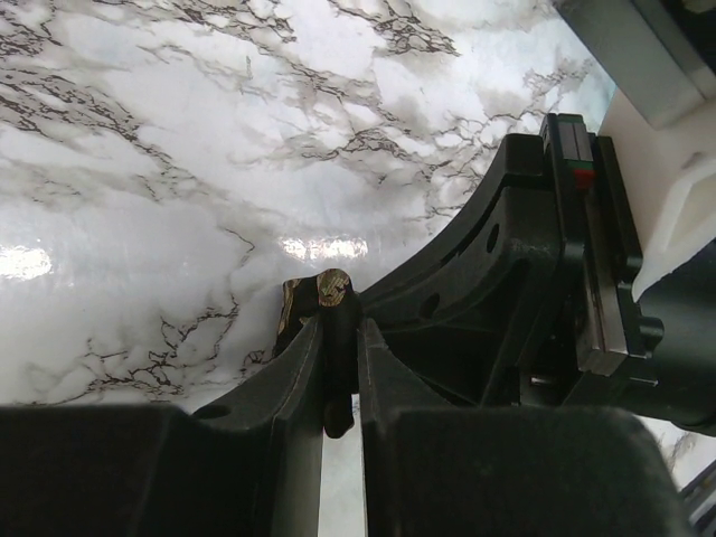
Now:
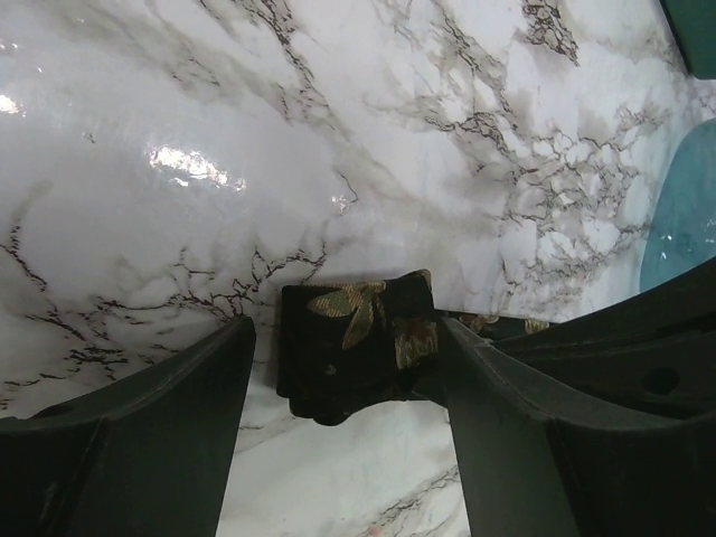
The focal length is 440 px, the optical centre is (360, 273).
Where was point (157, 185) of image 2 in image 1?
[44, 293]
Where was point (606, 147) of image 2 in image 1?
[526, 115]
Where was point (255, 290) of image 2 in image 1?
[174, 355]
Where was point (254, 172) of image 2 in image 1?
[138, 255]
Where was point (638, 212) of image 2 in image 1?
hidden
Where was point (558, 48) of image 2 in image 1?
[430, 48]
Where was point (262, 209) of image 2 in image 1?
[157, 284]
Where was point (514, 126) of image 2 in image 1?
[406, 131]
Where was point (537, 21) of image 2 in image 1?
[395, 34]
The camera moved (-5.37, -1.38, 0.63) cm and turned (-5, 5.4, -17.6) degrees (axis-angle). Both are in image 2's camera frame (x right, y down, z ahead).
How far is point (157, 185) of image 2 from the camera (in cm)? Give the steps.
In image 1: (44, 293)
Lens distortion: small
Without the rotation = (44, 293) rotated by (5, -5.4, 17.6) degrees = (-11, 144)
Disparity in x = -11 − 157 = -168 px
Pixels from centre = -11 − 360 = -371 px
Depth = (focal length × move right − pixels from centre × move ahead) / disparity = (440 × (-5.37) − (-371) × 0.63) / (-168) = (-2362.8 − (-233.73)) / (-168) = -2129.07 / (-168) = 12.7 cm
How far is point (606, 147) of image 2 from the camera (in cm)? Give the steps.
In image 1: (526, 115)
Lens distortion: small
Without the rotation = (526, 115) rotated by (5, -5.4, 17.6) degrees = (530, 129)
Disparity in x = 530 − 606 = -76 px
Pixels from centre = 530 − 360 = 170 px
Depth = (focal length × move right − pixels from centre × move ahead) / disparity = (440 × (-5.37) − 170 × 0.63) / (-76) = (-2362.8 − 107.1) / (-76) = -2469.9 / (-76) = 32.5 cm
